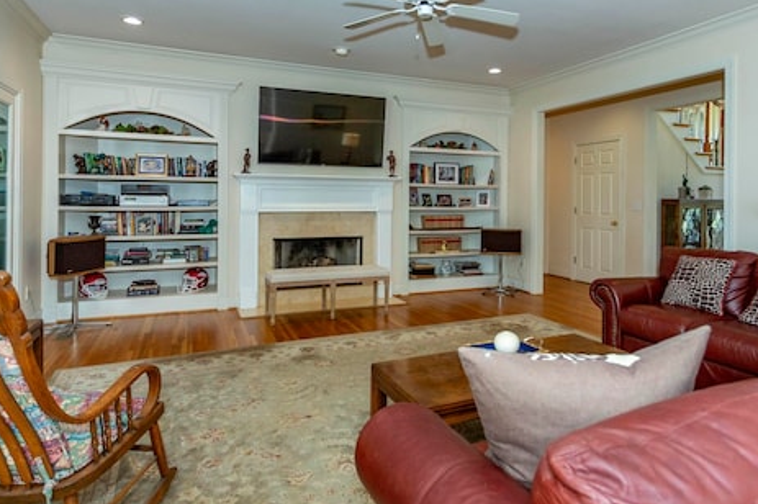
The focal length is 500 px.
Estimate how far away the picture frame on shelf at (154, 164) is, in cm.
497.3
